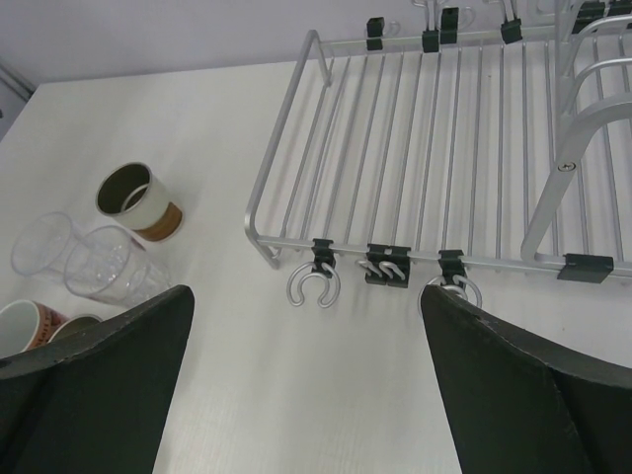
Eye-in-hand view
How much further along its pointing direction must the tool tip go to reach the level of the dish rack located at column 411, row 153?
Answer:
~0.31m.
How far is the brown cup located at column 117, row 197 laterally from where the fingertips are?
Answer:
Left: 0.25m.
left/right distance from the fingertips to the dish rack located at column 411, row 153
Answer:
Right: 0.12m.
what's the forward distance to the brown cup located at column 117, row 197 from the fingertips along the gripper's axis
Answer:
~0.28m.
